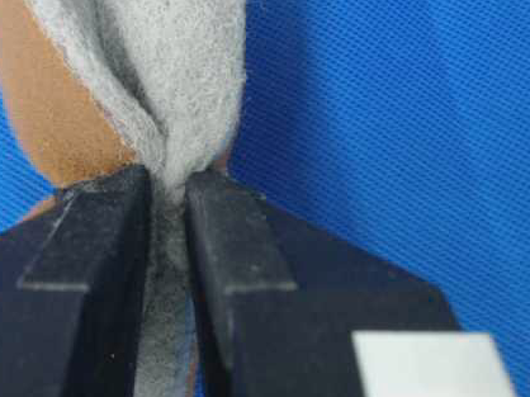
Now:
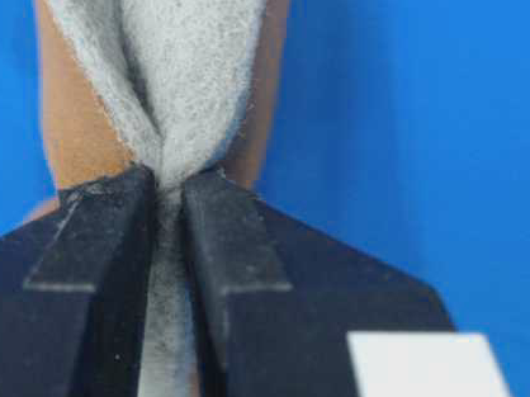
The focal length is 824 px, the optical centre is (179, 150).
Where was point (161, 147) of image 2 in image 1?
moved
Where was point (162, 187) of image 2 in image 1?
moved
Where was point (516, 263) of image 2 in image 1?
out of view
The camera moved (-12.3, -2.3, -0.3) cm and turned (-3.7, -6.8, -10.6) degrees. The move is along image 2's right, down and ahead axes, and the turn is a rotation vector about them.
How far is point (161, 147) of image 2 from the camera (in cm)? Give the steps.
Same point in image 1: it moved, so can't triangulate
Depth by eye: about 15.8 cm
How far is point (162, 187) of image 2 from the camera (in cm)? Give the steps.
Same point in image 1: it moved, so can't triangulate
Depth by eye: about 15.5 cm
